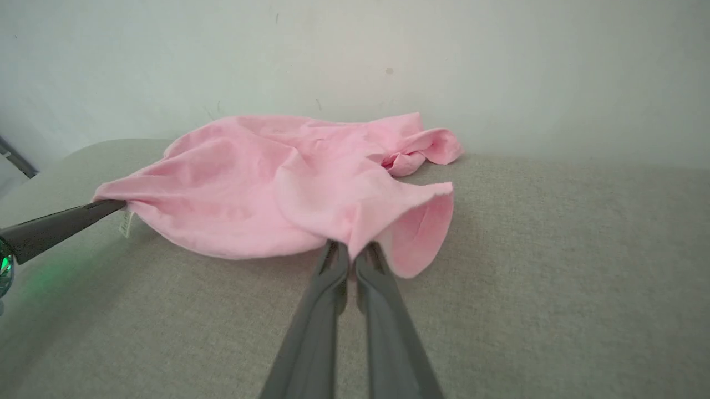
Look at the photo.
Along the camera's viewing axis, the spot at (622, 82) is 295 millimeters out.
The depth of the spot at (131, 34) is 461 millimeters.
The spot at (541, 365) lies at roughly 136 millimeters from the camera.
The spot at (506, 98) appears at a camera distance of 349 millimeters.
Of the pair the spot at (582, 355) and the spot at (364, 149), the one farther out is the spot at (364, 149).
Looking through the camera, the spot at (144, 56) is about 488 millimeters away.
